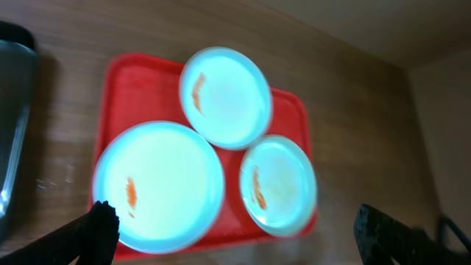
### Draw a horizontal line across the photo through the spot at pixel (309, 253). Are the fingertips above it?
yes

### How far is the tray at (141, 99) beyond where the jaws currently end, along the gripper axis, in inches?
11.4

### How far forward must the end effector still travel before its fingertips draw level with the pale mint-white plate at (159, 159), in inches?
9.3

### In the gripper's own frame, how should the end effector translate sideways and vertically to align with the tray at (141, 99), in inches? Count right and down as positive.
(-5.8, 1.8)

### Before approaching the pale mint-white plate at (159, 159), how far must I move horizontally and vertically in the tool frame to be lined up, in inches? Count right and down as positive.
(-4.6, 4.8)

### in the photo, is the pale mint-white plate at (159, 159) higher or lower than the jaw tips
higher

